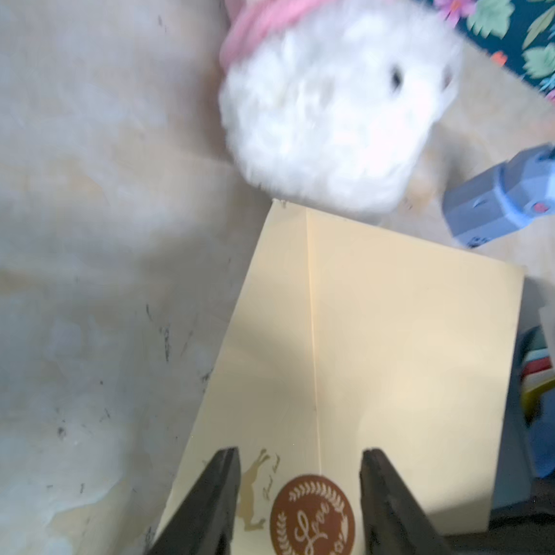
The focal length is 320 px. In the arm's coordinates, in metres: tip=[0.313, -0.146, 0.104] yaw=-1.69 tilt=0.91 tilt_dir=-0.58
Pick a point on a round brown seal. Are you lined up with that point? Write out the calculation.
Round brown seal: at (298, 526)
Going straight down, the gripper lands at: (274, 453)
Offset right in the image ≈ 0.007 m
Offset up in the image ≈ -0.020 m
Image right, in the arm's axes = (cos(yaw), sin(yaw)) = (cos(-1.69), sin(-1.69)) = (-0.119, -0.993)
Image up, in the arm's axes = (-sin(yaw), cos(yaw)) = (0.993, -0.119)
Move = offset right × image right + offset up × image up = 0.007 × (-0.119, -0.993) + (-0.020) × (0.993, -0.119) = (-0.021, -0.005) m
Target = tip + move = (0.313, -0.146) + (-0.021, -0.005) = (0.292, -0.151) m
Length of the move = √((-0.021)² + (-0.005)²) = 0.022 m
Lined up (within 0.02 m)? 0.022 ≥ 0.02, so no
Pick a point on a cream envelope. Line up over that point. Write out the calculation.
Cream envelope: at (366, 353)
Going straight down, the gripper lands at: (274, 453)
Offset right in the image ≈ 0.032 m
Offset up in the image ≈ 0.033 m
Image right, in the arm's axes = (cos(yaw), sin(yaw)) = (cos(-1.69), sin(-1.69)) = (-0.119, -0.993)
Image up, in the arm's axes = (-sin(yaw), cos(yaw)) = (0.993, -0.119)
Move = offset right × image right + offset up × image up = 0.032 × (-0.119, -0.993) + 0.033 × (0.993, -0.119) = (0.029, -0.036) m
Target = tip + move = (0.313, -0.146) + (0.029, -0.036) = (0.342, -0.182) m
Length of the move = √(0.029² + (-0.036)²) = 0.046 m
Lined up to begin with (within 0.02 m)? 0.046 ≥ 0.02, so no
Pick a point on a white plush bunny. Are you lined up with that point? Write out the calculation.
White plush bunny: at (340, 63)
Going straight down, the gripper lands at: (274, 453)
Offset right in the image ≈ 0.016 m
Offset up in the image ≈ 0.152 m
Image right, in the arm's axes = (cos(yaw), sin(yaw)) = (cos(-1.69), sin(-1.69)) = (-0.119, -0.993)
Image up, in the arm's axes = (-sin(yaw), cos(yaw)) = (0.993, -0.119)
Move = offset right × image right + offset up × image up = 0.016 × (-0.119, -0.993) + 0.152 × (0.993, -0.119) = (0.149, -0.034) m
Target = tip + move = (0.313, -0.146) + (0.149, -0.034) = (0.462, -0.180) m
Length of the move = √(0.149² + (-0.034)²) = 0.153 m
Lined up (within 0.02 m)? 0.153 ≥ 0.02, so no
